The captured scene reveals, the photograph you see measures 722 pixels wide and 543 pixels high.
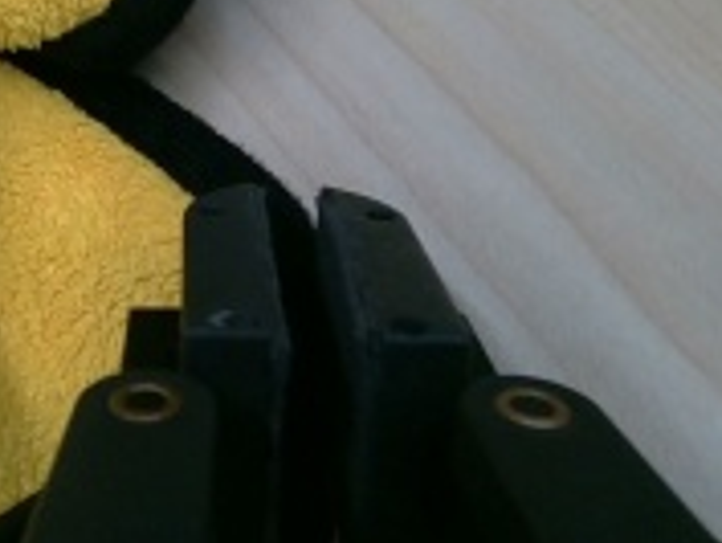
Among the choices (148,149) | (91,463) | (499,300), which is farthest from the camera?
(499,300)

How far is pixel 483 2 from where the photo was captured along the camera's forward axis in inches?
5.44

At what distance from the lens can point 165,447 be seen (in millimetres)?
62

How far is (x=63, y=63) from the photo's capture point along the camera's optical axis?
93 mm

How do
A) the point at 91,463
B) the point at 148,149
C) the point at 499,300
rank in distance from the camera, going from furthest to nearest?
the point at 499,300 > the point at 148,149 > the point at 91,463

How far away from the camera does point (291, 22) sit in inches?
5.24

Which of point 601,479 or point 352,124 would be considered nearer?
point 601,479

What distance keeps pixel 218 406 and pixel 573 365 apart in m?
0.061

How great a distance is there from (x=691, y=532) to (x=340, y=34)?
3.62 inches

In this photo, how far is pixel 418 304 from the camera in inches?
3.00

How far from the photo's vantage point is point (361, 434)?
74mm

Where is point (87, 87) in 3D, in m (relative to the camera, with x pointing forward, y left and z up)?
(0.095, 0.030, 0.020)

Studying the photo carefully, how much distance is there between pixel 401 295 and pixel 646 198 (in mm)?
64

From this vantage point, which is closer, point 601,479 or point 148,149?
point 601,479

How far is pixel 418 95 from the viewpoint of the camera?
0.131m

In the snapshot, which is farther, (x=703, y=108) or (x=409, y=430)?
(x=703, y=108)

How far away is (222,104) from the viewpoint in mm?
127

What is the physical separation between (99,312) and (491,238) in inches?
2.26

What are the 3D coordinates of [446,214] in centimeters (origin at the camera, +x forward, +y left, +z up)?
(12.5, -1.1, 0.8)

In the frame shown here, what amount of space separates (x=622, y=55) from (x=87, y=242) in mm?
87

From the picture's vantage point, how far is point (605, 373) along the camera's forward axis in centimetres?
12.0

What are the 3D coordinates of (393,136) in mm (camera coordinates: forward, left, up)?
(128, -4, 19)

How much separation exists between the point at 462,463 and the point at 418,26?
0.276 ft
